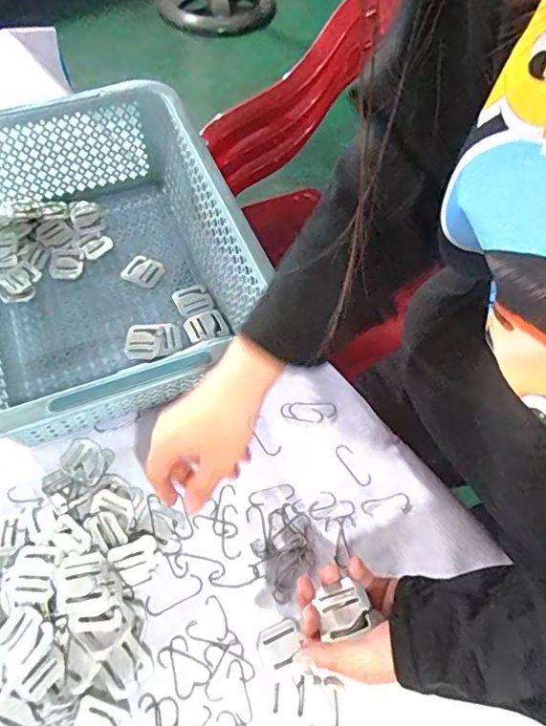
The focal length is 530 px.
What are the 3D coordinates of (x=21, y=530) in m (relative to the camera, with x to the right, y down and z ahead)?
(-0.218, 0.145, 0.453)

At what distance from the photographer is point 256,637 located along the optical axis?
434 millimetres

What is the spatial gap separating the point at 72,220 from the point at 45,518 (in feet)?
1.180

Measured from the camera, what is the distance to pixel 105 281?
0.601 m

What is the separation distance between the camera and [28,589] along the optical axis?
16.37 inches

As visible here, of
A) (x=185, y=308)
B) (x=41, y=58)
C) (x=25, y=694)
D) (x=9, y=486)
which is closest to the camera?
(x=25, y=694)

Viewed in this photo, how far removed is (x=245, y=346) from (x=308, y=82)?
66.9 centimetres

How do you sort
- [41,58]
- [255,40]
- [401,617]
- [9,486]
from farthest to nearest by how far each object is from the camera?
[255,40]
[41,58]
[9,486]
[401,617]

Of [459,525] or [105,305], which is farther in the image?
[105,305]

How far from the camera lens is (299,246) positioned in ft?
1.190

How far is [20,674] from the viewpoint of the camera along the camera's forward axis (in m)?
0.392

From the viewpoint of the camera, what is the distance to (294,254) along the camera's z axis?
14.34 inches

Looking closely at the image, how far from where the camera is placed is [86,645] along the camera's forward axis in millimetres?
399

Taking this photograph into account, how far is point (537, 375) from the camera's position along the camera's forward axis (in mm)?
238

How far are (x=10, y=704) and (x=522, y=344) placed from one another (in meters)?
0.423

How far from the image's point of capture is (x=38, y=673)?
394 millimetres

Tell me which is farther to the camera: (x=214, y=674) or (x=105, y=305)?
(x=105, y=305)

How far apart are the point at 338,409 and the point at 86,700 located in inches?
12.64

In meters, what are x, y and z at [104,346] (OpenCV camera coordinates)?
(-0.181, -0.018, 0.558)

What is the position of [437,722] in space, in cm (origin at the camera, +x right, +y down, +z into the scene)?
(12.2, 27.0, 41.8)

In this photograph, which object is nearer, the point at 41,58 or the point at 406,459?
the point at 406,459

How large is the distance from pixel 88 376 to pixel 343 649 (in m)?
0.350

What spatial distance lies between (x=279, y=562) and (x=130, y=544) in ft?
0.418
